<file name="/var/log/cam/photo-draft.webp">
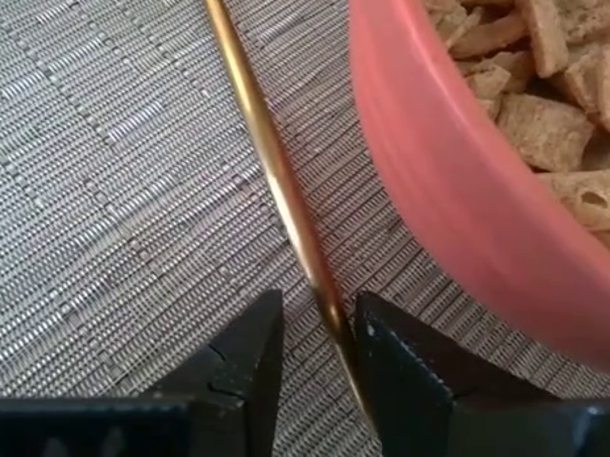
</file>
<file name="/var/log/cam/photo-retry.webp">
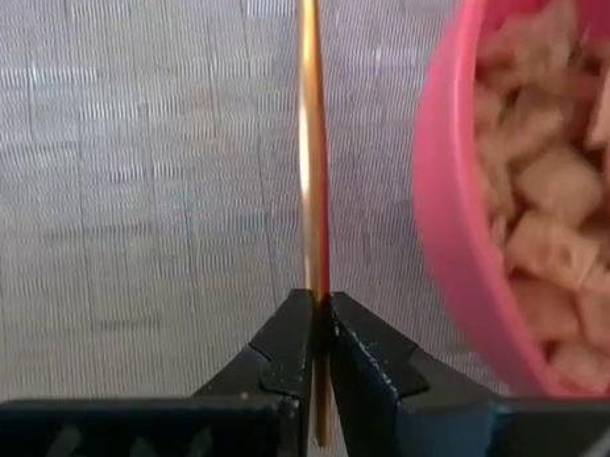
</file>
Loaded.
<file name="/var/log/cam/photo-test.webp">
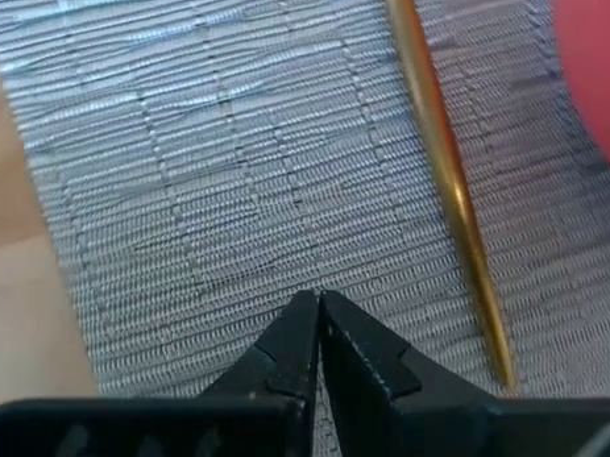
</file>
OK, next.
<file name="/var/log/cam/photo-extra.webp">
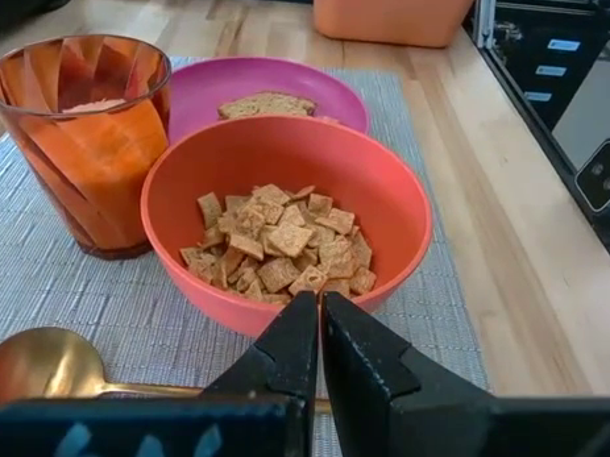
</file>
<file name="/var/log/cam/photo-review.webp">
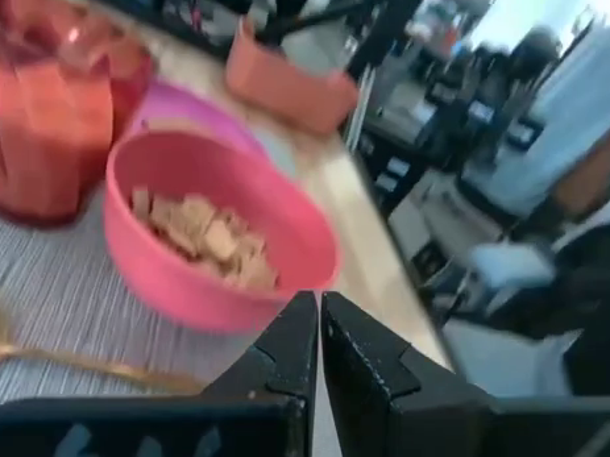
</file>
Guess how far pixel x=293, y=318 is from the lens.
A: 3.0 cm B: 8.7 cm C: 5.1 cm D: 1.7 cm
B: 8.7 cm
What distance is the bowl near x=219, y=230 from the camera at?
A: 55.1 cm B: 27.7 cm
B: 27.7 cm
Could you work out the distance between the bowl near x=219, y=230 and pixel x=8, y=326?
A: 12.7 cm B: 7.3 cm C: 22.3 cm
A: 12.7 cm
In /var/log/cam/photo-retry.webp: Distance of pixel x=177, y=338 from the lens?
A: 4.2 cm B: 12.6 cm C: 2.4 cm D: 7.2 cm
B: 12.6 cm
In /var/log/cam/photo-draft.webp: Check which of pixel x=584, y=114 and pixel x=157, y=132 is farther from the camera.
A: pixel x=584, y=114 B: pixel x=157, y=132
B: pixel x=157, y=132
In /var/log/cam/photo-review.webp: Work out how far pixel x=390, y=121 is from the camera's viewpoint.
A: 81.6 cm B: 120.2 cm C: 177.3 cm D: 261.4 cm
A: 81.6 cm
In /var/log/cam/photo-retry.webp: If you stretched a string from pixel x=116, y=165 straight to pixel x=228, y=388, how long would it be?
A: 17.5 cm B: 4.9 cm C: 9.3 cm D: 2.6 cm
C: 9.3 cm
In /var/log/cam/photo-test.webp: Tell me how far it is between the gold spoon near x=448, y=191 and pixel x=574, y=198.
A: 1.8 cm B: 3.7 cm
B: 3.7 cm
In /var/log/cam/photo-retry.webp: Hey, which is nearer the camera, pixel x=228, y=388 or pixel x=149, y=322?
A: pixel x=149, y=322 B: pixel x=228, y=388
B: pixel x=228, y=388
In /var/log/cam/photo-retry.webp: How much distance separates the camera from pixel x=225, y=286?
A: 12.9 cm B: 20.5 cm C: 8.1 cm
A: 12.9 cm
